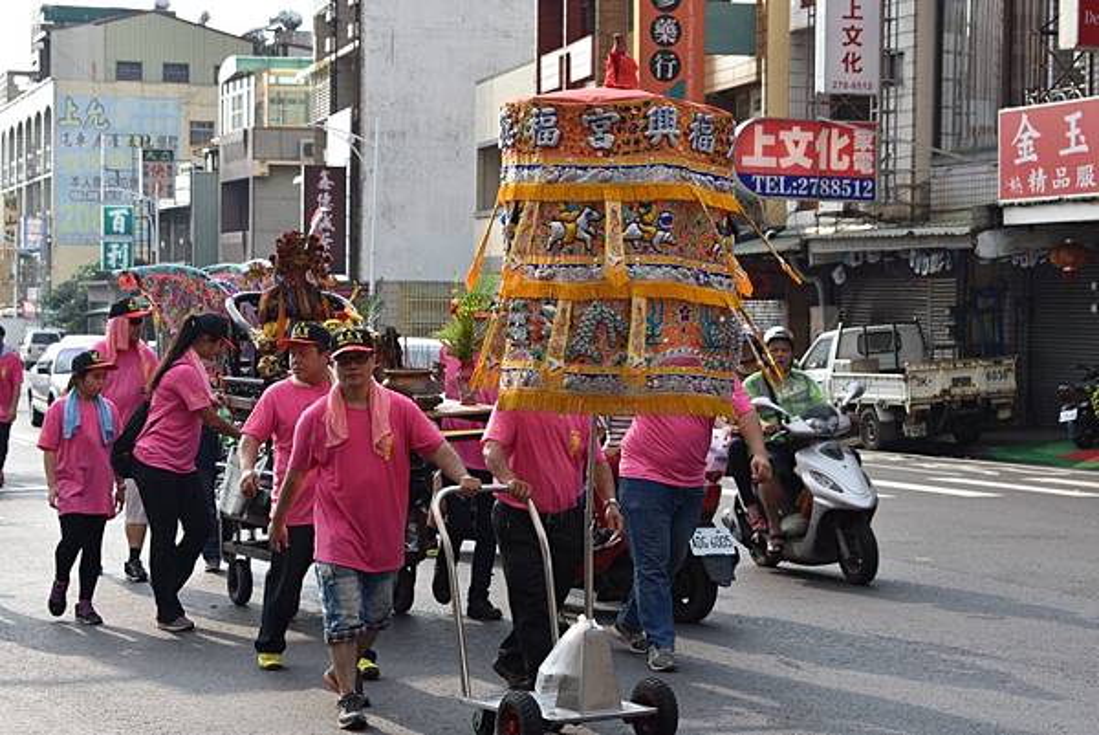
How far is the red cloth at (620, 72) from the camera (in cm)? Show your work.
Edges: (620, 52), (620, 89)
True span ≈ 15.7 cm
Span in pixels = 89 − 52 = 37 px
Focal length ≈ 2090 px
Depth = focal length × true span / span in pixels = 2090 × 15.7 / 37 = 886.8 cm
